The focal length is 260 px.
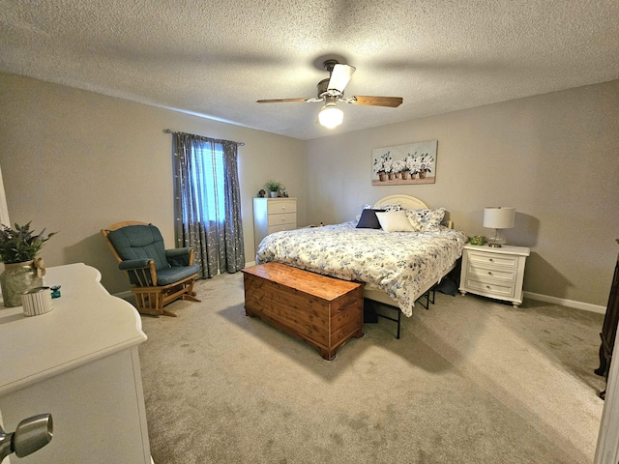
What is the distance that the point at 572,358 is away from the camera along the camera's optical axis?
203cm

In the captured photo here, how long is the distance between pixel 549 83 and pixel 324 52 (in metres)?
2.48

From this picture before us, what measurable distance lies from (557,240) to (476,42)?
2.48 meters

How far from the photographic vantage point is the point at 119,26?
175 cm

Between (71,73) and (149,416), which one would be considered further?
(71,73)

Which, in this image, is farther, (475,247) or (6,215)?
(475,247)

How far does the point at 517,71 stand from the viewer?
7.86 ft

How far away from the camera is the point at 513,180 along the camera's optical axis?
3211 millimetres

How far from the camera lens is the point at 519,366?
1.94 meters

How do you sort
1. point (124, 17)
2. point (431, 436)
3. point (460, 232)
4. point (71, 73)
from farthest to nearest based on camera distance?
point (460, 232)
point (71, 73)
point (124, 17)
point (431, 436)

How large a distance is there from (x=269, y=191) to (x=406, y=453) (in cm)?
413

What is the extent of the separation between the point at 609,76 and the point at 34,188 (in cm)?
587

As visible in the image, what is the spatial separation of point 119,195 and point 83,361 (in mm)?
3025

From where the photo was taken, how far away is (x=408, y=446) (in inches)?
53.1

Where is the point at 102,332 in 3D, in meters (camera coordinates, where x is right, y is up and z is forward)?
(-0.73, -0.35, 0.89)

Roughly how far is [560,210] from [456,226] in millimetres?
1095

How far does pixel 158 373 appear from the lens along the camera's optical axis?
6.23 feet

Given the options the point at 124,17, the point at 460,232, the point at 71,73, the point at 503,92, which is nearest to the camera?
the point at 124,17

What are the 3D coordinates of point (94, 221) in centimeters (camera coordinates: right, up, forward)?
(-251, 12, 298)

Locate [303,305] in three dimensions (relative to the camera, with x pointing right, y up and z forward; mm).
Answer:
(-53, -624, 2154)

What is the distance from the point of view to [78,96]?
2.78m

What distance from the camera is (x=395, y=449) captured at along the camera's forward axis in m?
1.33
